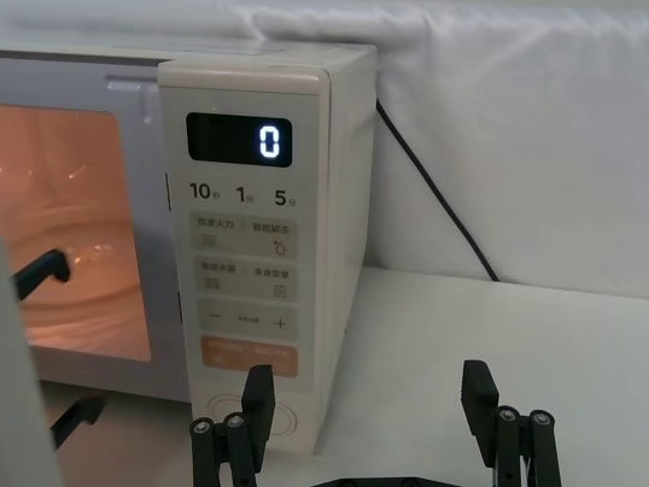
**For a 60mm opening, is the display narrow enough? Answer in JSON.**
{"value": true}

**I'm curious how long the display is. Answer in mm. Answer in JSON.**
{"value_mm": 52}

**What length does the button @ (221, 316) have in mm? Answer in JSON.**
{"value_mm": 57}

